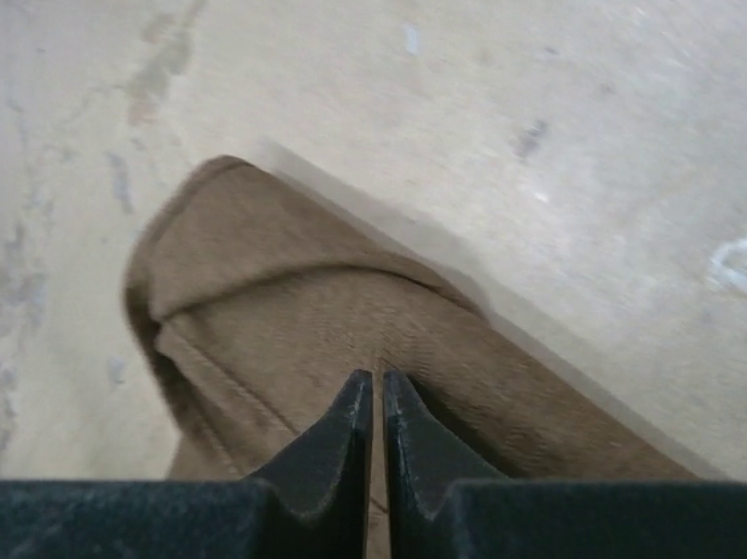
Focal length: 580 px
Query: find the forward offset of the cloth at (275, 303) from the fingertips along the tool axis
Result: ~3.6 cm
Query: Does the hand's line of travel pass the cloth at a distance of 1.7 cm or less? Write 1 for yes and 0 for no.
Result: 0
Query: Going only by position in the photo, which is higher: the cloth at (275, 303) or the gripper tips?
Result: the cloth at (275, 303)
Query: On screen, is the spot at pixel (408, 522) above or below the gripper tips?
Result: below
